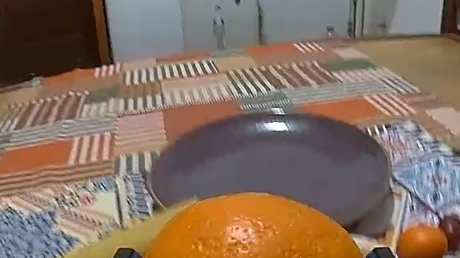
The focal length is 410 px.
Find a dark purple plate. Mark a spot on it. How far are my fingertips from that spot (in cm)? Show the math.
Where the fingertips would meet: pixel (255, 256), depth ~ 13.1 cm
Dark purple plate: pixel (326, 163), depth ~ 35.1 cm
Ahead = object depth - fingertip depth = 35.1 - 13.1 = 22.0 cm
Right of the fingertips ~ 6.2 cm
Down from the fingertips ~ -2.3 cm
Total distance = sqrt(ahead**2 + right**2 + down**2) = sqrt(22.0**2 + 6.2**2 + (-2.3)**2) = 23.0 cm
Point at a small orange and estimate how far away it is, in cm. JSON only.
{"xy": [421, 247], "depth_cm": 23.6}
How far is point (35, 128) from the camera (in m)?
0.914
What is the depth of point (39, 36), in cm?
240.3
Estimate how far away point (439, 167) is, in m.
0.355
